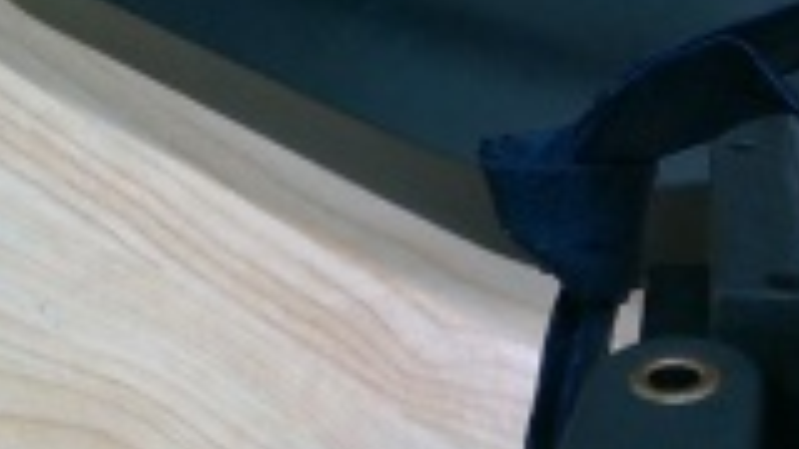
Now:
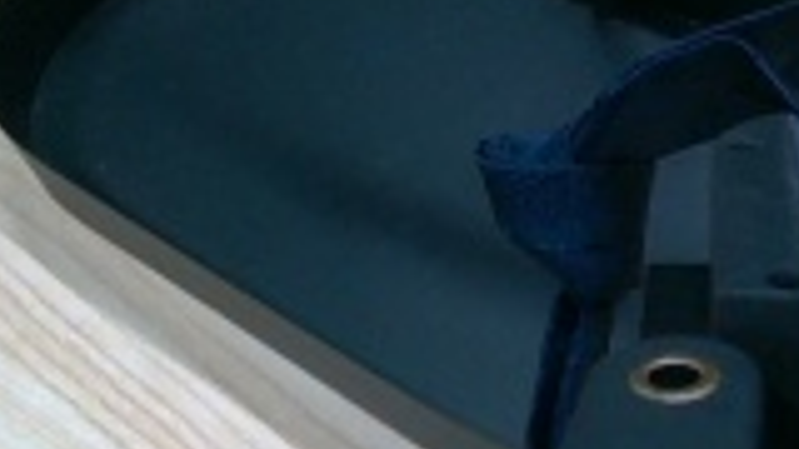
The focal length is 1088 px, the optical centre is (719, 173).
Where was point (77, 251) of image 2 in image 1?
[37, 48]
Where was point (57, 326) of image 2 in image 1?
[19, 116]
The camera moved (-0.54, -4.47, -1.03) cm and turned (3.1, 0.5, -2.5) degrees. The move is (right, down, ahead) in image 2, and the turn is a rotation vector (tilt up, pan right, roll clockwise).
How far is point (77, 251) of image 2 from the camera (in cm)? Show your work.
In image 1: (37, 48)
Lens distortion: small
With the camera's turn undone = (37, 48) rotated by (-3.1, -0.5, 2.5) degrees = (32, 77)
Disparity in y = 77 - 251 = -174 px
Pixels from centre = 77 - 173 = -96 px
Depth = (focal length × move down - pixels from centre × move ahead) / disparity = (1088 × (-4.47) - (-96) × (-1.03)) / (-174) = (-4863.36 - 98.88) / (-174) = -4962.24 / (-174) = 28.5 cm
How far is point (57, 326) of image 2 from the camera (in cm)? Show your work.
In image 1: (19, 116)
Lens distortion: small
With the camera's turn undone = (19, 116) rotated by (-3.1, -0.5, 2.5) degrees = (9, 144)
Disparity in y = 144 - 326 = -182 px
Pixels from centre = 144 - 173 = -29 px
Depth = (focal length × move down - pixels from centre × move ahead) / disparity = (1088 × (-4.47) - (-29) × (-1.03)) / (-182) = (-4863.36 - 29.87) / (-182) = -4893.23 / (-182) = 26.9 cm
